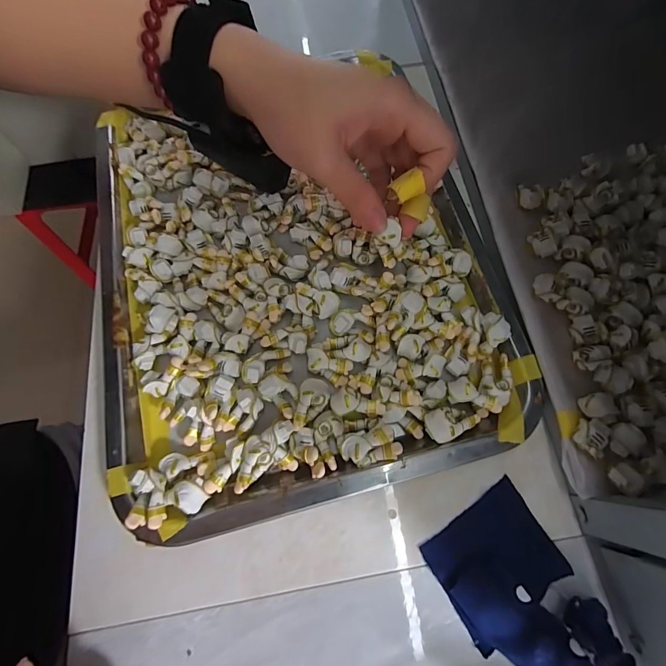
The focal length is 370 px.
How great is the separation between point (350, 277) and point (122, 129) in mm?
233

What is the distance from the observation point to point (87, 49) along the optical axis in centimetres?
19.4

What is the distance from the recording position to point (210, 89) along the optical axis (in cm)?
20.4

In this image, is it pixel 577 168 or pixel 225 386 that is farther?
pixel 577 168

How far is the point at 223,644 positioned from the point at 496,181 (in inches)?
13.20

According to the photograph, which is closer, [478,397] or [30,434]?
[478,397]

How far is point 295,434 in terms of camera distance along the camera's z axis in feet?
0.744

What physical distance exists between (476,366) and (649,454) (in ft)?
0.324

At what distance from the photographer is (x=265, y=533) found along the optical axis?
0.735 feet

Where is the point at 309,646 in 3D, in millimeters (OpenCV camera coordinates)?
(-12, 166, 204)

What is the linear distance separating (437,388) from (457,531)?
0.082 m

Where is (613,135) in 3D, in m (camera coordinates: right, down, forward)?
(0.220, -0.155, 0.277)

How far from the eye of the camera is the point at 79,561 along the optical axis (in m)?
0.224

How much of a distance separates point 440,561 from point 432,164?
219mm

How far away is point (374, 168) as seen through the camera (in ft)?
0.785

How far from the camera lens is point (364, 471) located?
215 millimetres

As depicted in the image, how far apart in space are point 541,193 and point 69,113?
540 mm

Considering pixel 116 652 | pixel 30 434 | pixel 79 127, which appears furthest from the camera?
pixel 79 127

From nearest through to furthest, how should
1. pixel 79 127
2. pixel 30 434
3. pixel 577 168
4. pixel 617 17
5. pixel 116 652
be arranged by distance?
pixel 116 652
pixel 577 168
pixel 617 17
pixel 30 434
pixel 79 127

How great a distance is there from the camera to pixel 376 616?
0.678ft

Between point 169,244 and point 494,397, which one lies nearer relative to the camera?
point 494,397

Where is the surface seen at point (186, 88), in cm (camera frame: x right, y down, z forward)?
(-8.1, -13.6, 20.3)

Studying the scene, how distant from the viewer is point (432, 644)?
0.661 feet
